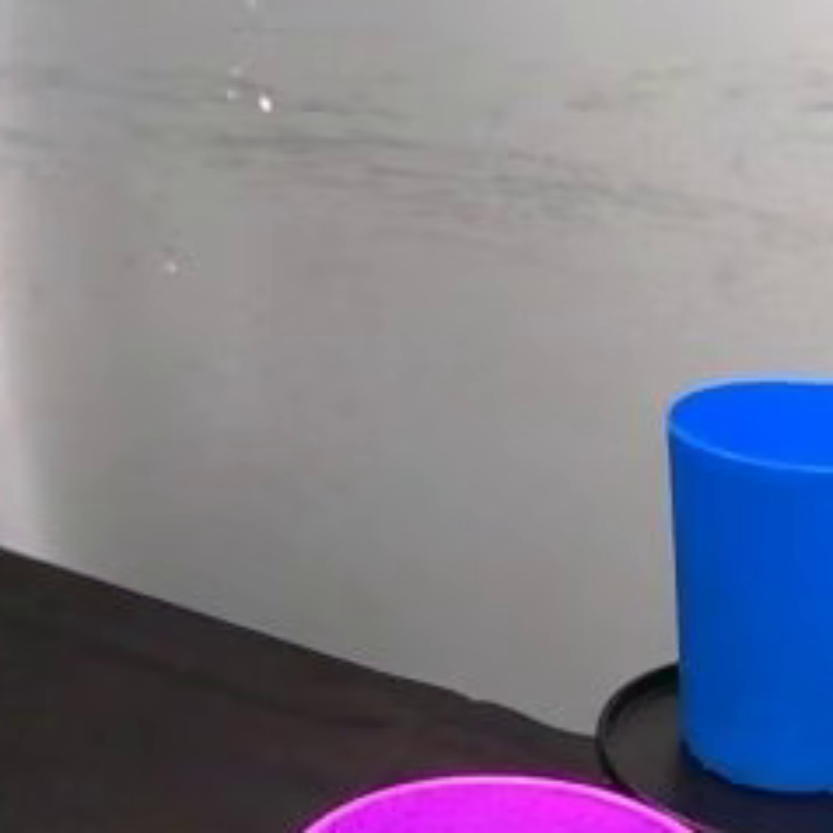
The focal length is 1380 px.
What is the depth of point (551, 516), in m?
0.846
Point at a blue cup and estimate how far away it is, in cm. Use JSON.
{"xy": [810, 484], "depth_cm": 27.5}
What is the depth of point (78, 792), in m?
0.479
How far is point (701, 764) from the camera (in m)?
0.323
